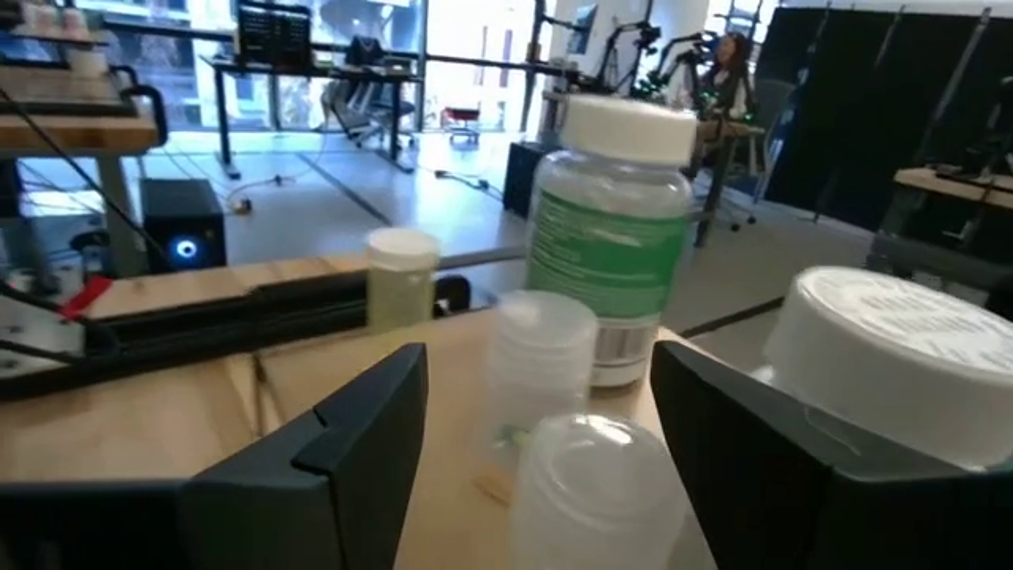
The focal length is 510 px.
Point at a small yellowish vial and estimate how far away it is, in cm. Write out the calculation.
Location: (401, 273)
Opposite edges: (403, 228), (403, 325)
Span in the image = 325 - 228 = 97 px
Physical span ≈ 3.6 cm
Distance = focal length * physical span / span in the image = 510 * 3.6 / 97 = 18.9 cm
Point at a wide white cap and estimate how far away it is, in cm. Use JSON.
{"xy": [895, 372], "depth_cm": 8.6}
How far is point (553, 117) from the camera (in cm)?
382.2
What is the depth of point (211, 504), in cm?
3.7
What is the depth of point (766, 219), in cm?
405.7
